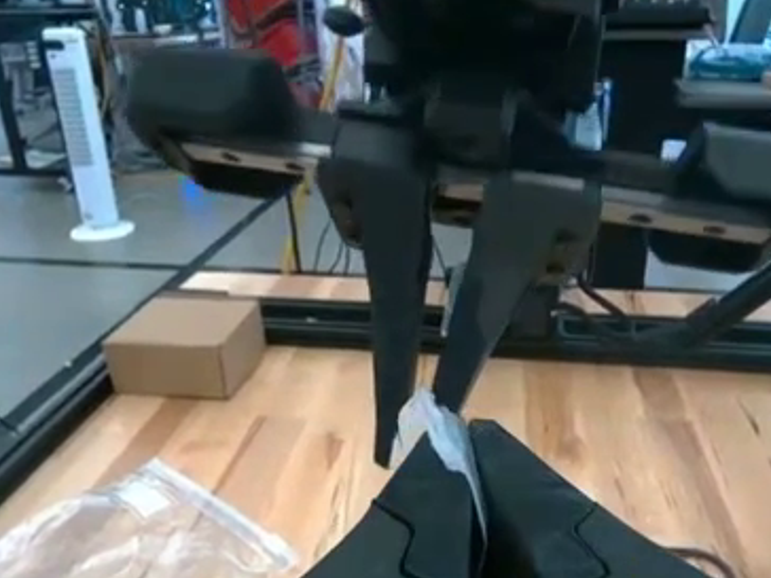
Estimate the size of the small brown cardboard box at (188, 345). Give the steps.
Physical size ~ 13.8 cm
Endpoints: (104, 342), (263, 349)
Size in the image = sqrt((263 - 104)**2 + (349 - 342)**2) = 159 px
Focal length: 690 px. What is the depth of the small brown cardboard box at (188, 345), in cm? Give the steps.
Depth = focal length * physical size / size in the image = 690 * 13.8 / 159 = 59.9 cm
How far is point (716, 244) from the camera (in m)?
0.194
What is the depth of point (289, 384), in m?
0.620
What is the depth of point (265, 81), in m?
0.182
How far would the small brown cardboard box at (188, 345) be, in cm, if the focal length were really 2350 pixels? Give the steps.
Depth = focal length * physical size / size in the image = 2350 * 13.8 / 159 = 204.0 cm
